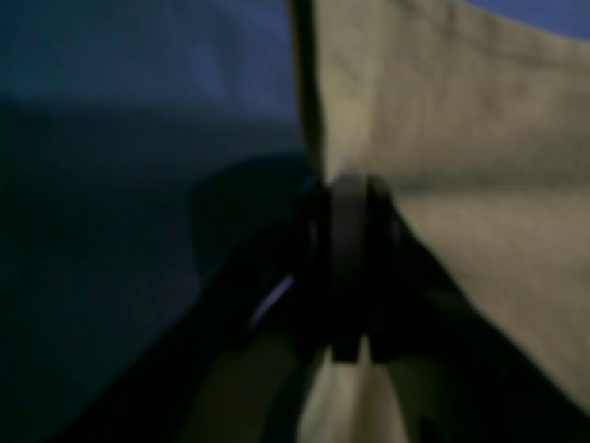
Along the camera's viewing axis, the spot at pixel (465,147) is 6.0 inches out.
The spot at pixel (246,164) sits 6.2 inches from the camera.
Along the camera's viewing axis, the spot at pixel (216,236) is 6.0 inches out.
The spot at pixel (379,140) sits 6.0 inches from the camera.
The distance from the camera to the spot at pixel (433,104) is 6.1 inches.
